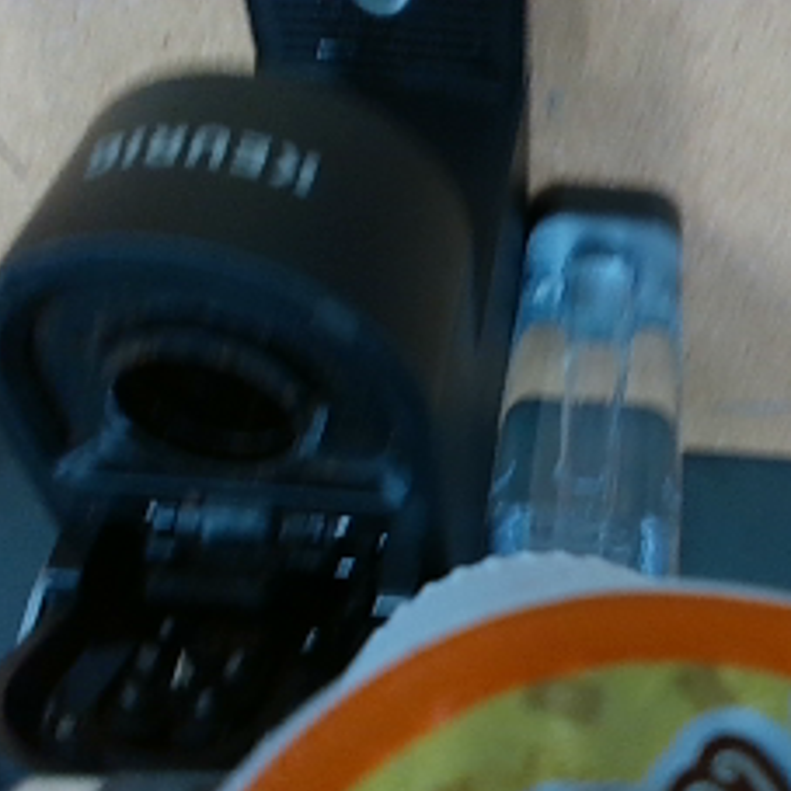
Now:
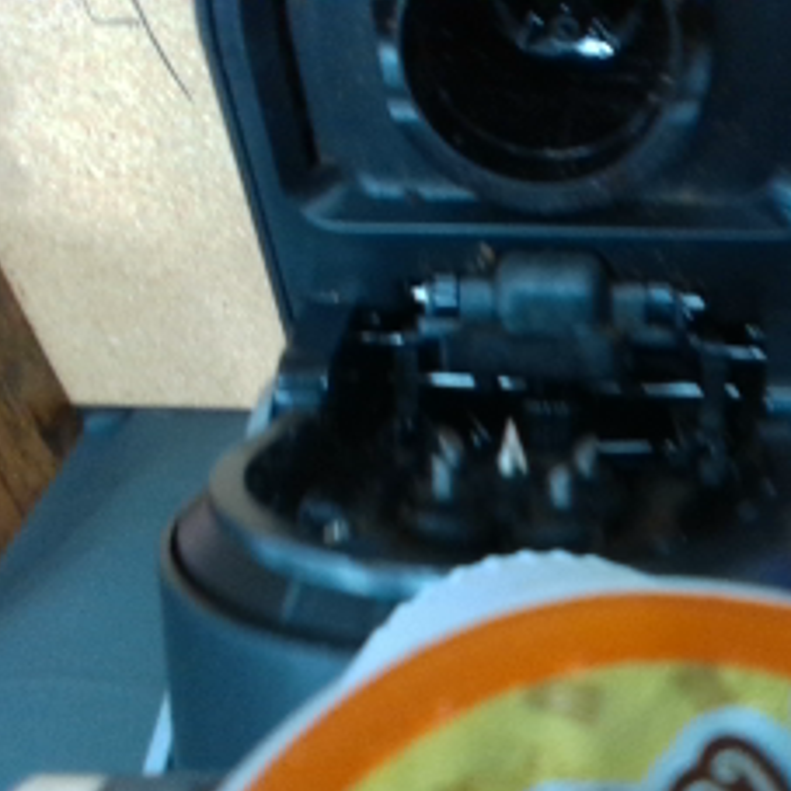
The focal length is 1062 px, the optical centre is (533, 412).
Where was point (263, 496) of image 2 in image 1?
[19, 721]
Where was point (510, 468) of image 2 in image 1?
[177, 684]
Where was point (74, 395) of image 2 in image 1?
out of view
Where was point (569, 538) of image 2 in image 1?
[208, 745]
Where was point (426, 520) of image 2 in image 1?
[121, 725]
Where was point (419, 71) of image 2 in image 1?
[135, 397]
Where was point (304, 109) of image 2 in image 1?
[58, 409]
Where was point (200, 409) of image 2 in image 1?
hidden
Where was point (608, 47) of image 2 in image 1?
hidden
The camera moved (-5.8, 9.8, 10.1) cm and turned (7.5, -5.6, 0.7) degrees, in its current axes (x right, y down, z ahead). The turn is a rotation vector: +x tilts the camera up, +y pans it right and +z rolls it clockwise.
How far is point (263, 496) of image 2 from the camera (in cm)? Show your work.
Same point in image 1: (19, 721)
Lens distortion: small
With the camera's turn undone = (19, 721) rotated by (-7.5, 5.6, -0.7) degrees = (126, 868)
Parallax in y = 868 − 496 = 372 px
Pixels from centre = 868 − 412 = 456 px
Depth = (focal length × move down − pixels from centre × move ahead) / parallax = (1062 × 9.8 − 456 × 10.1) / 372 = (10407.6 − 4605.6) / 372 = 5802 / 372 = 15.6 cm
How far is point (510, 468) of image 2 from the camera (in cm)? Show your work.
Same point in image 1: (177, 684)
Lens distortion: small
With the camera's turn undone = (177, 684) rotated by (-7.5, 5.6, -0.7) degrees = (281, 832)
Parallax in y = 832 − 468 = 364 px
Pixels from centre = 832 − 412 = 420 px
Depth = (focal length × move down − pixels from centre × move ahead) / parallax = (1062 × 9.8 − 420 × 10.1) / 364 = (10407.6 − 4242) / 364 = 6165.6 / 364 = 16.9 cm
